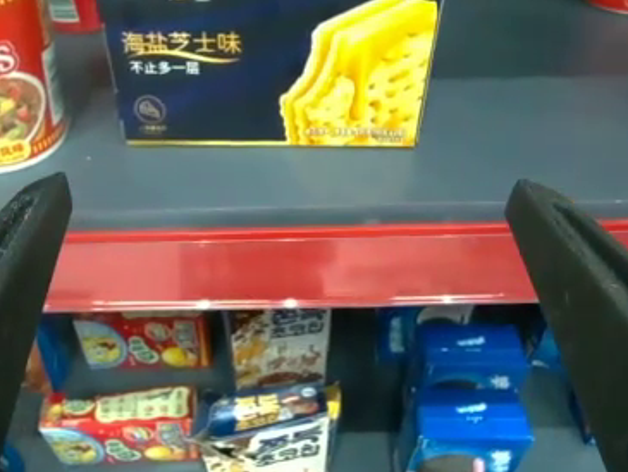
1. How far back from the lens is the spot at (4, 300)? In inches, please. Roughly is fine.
approximately 3 in
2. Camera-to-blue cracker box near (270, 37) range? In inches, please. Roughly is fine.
approximately 10 in
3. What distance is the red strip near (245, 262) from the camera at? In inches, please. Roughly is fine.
approximately 10 in
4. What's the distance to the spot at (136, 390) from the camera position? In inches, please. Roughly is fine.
approximately 25 in
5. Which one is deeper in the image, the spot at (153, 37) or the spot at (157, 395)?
the spot at (157, 395)
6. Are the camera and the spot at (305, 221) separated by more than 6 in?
yep
